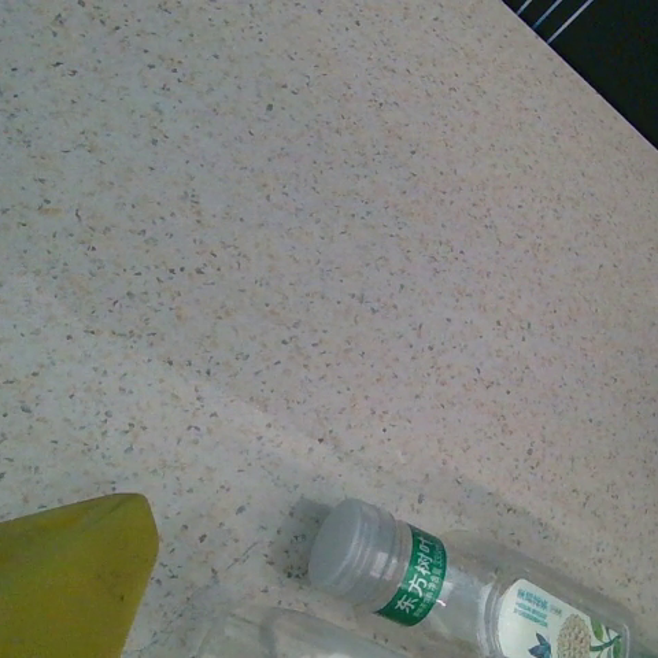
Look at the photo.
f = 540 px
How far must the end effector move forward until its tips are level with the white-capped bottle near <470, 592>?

84 mm

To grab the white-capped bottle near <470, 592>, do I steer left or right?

Right

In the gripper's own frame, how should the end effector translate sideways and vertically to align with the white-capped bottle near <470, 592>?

Right 24 mm and down 132 mm

